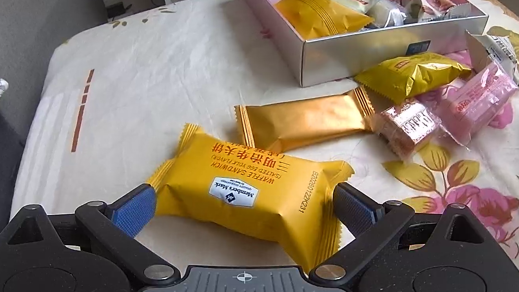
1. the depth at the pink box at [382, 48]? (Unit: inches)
9.0 in
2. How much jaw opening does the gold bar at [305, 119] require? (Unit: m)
0.034 m
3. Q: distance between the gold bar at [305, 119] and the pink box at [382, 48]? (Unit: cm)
9.9 cm
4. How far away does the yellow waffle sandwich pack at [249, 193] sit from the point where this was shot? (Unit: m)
0.138 m
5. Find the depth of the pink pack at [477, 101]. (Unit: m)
0.177 m
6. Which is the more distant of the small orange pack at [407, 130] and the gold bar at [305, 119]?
the gold bar
